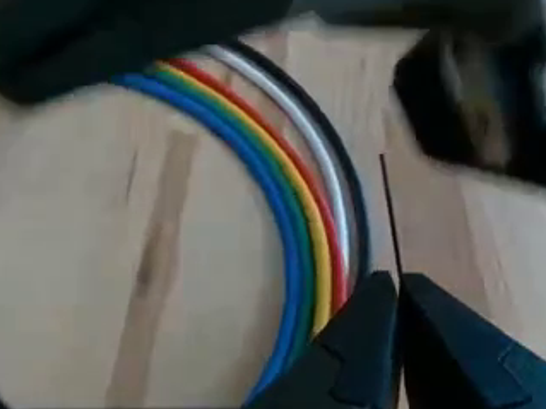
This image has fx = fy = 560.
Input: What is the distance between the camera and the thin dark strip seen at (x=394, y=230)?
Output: Around 20.3 cm.
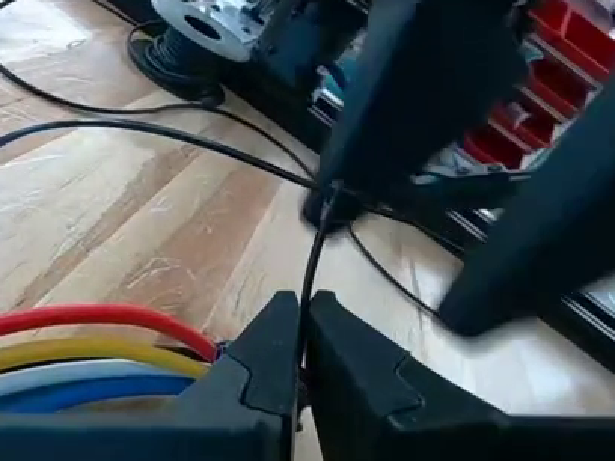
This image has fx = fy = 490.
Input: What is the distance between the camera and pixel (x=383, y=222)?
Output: Around 34.5 cm.
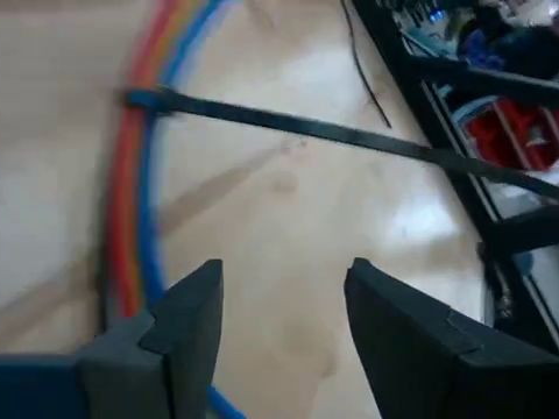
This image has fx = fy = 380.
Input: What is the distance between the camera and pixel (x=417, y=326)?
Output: Around 7.0 cm.
